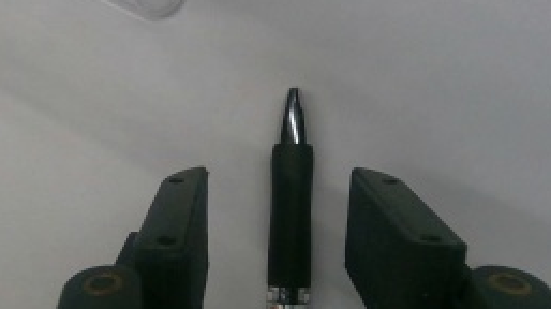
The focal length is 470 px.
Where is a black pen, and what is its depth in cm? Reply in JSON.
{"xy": [290, 159], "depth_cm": 12.5}
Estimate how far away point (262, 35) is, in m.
0.139
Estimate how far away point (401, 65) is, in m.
0.133
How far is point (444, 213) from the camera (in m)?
0.128
